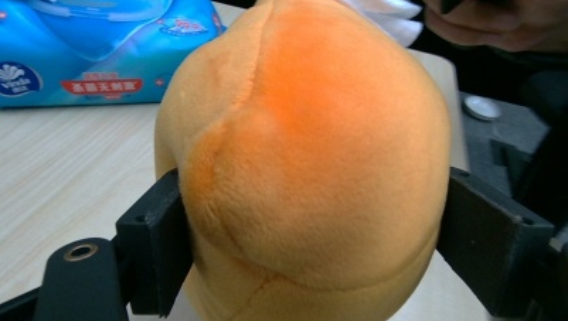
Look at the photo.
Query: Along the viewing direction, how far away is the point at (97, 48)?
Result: Estimated at 24.0 centimeters.
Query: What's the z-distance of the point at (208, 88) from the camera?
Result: Roughly 7.1 centimeters.
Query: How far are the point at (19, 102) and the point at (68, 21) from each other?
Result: Estimated: 8.1 centimeters.
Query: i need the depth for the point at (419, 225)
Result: Looks like 6.8 centimeters.
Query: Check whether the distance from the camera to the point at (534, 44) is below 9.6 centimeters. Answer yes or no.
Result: No.
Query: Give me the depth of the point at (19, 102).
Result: The depth is 25.4 centimeters.
